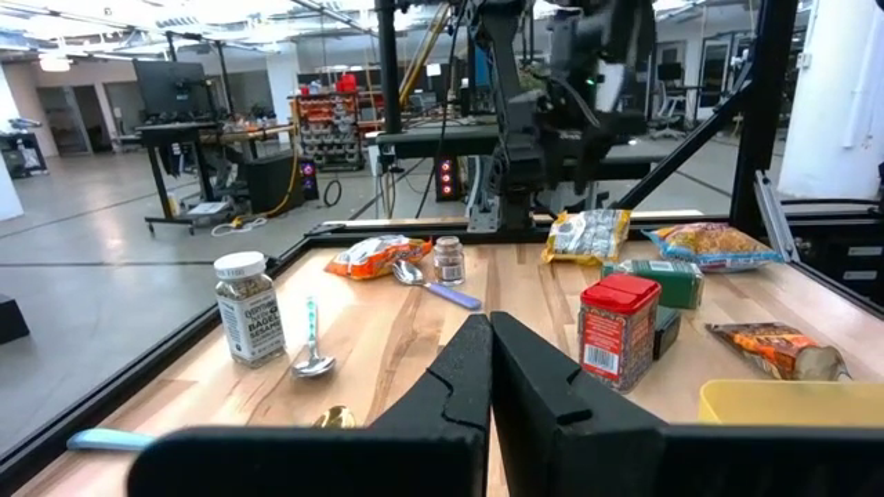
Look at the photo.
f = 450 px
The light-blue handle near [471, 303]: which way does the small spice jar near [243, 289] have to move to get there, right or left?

right

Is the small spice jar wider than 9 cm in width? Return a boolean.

false

